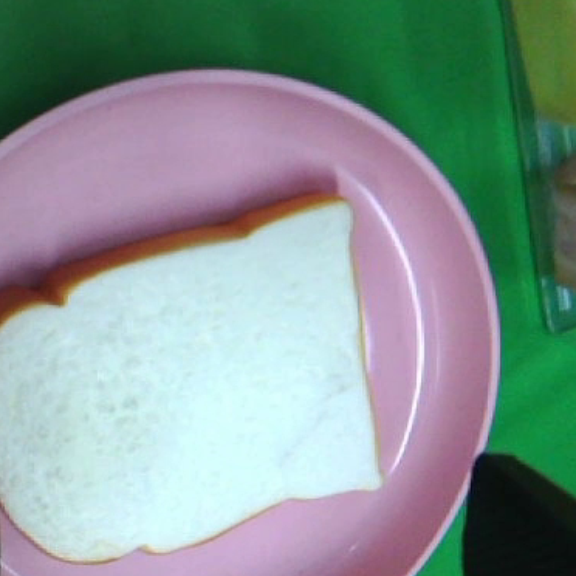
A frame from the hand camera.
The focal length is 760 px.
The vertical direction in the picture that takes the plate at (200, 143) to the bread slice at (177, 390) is down.
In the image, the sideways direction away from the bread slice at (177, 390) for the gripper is right.
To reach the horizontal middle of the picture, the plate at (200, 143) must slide right.
